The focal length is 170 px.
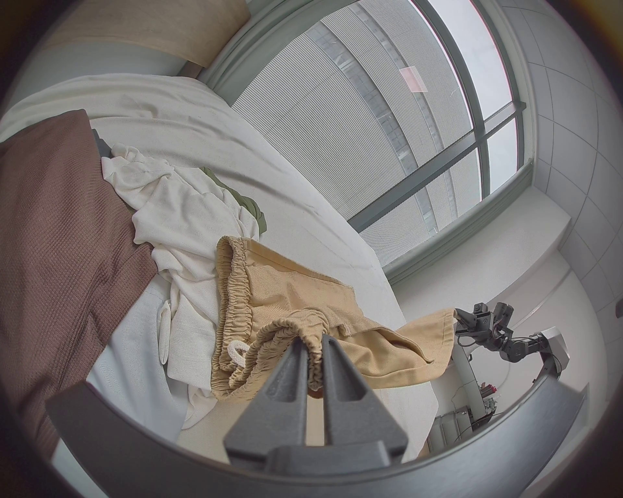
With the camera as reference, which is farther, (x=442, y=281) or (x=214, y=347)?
(x=442, y=281)

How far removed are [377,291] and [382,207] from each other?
848mm

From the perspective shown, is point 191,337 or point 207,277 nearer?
point 191,337

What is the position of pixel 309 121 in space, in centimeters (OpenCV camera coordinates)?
(-1.2, -82.9, 92.7)

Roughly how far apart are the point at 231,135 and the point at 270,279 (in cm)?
56.5

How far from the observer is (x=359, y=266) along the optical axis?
81.4cm

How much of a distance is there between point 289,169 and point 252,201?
64.8cm

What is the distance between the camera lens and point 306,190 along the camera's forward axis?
2.836 ft

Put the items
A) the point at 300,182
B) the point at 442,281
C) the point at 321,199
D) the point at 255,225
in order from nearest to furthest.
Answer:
the point at 255,225 < the point at 300,182 < the point at 321,199 < the point at 442,281

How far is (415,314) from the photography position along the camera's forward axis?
1.722 metres

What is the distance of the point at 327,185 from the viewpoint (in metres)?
1.263

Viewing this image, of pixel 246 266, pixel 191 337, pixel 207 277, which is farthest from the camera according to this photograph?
pixel 246 266

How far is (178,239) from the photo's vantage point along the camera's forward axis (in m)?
0.140

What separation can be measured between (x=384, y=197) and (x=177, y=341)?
5.252 ft

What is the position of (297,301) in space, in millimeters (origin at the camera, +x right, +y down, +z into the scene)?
(-19, 75, 233)

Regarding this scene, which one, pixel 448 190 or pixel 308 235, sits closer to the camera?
pixel 308 235

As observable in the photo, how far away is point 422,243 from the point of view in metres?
1.661

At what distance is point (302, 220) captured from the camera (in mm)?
550

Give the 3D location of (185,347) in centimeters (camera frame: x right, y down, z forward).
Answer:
(-10.4, 8.2, 10.6)

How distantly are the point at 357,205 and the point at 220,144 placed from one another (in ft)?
4.092

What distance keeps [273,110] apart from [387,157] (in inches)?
35.80

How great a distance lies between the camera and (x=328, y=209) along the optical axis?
1.053 m

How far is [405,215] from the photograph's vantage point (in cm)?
143.7
